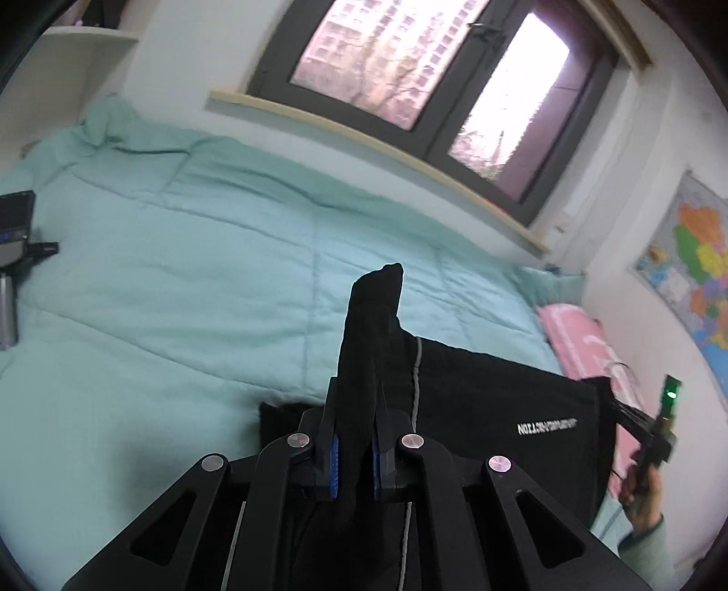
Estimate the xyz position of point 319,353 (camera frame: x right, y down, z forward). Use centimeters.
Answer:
(-5.3, 6.0, 37.7)

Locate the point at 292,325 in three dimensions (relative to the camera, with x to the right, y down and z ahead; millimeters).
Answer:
(-94, 23, 394)

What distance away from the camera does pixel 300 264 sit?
0.51 m

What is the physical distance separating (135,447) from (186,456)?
52 mm

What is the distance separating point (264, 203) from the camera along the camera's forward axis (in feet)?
1.99

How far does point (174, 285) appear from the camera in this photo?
33.4 cm

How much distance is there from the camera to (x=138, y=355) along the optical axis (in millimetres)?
235

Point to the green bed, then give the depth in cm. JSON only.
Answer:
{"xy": [181, 272], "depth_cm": 35.6}

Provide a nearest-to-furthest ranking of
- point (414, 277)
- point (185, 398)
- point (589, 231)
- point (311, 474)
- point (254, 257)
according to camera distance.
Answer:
point (311, 474), point (185, 398), point (254, 257), point (414, 277), point (589, 231)

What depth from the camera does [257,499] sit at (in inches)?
2.09

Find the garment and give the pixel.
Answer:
(500, 399)

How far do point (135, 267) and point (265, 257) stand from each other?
0.752 feet

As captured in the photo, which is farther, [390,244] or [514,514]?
[390,244]

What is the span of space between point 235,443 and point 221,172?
655 millimetres

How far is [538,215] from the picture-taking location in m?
1.04

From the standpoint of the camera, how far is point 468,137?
2.752 ft

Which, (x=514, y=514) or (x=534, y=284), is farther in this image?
(x=534, y=284)

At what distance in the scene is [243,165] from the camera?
635 millimetres

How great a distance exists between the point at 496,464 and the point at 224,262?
1.471 ft

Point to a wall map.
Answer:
[691, 272]
